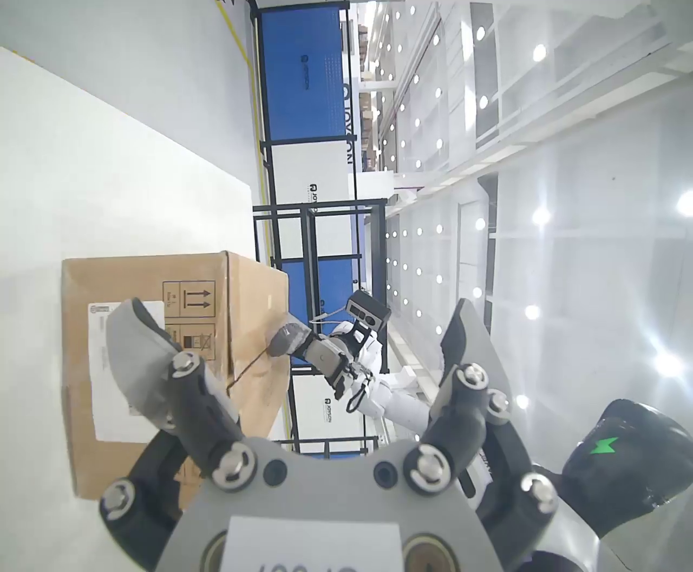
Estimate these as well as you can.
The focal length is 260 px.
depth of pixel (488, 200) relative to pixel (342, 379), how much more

approximately 4.76 m

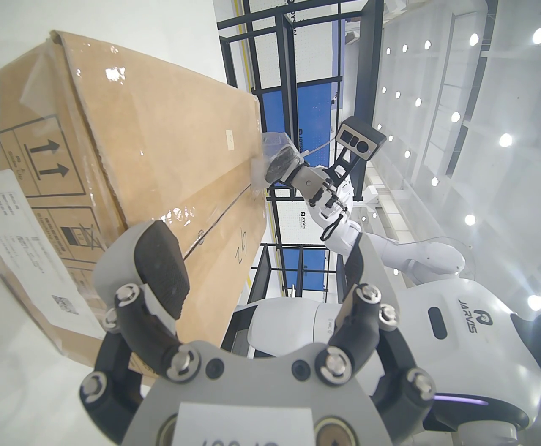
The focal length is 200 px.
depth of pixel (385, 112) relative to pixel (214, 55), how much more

approximately 4.95 m

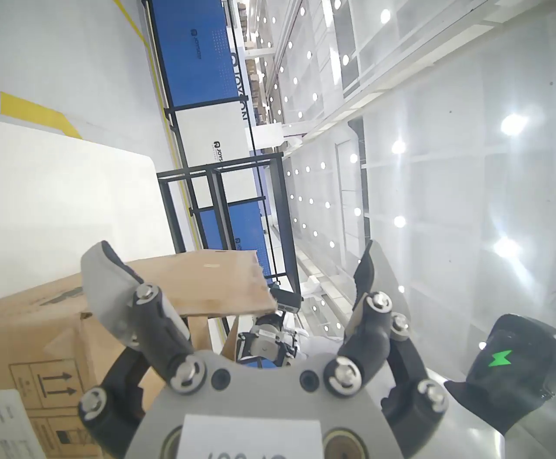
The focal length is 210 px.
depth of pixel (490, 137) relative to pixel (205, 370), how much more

approximately 2.66 m

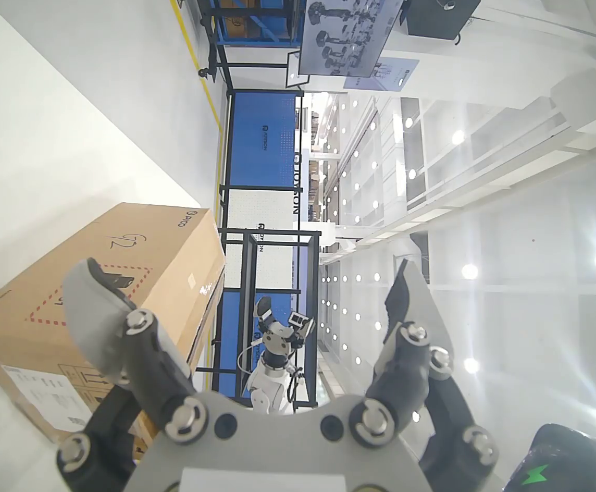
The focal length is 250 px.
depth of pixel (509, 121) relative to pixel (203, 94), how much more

approximately 1.66 m

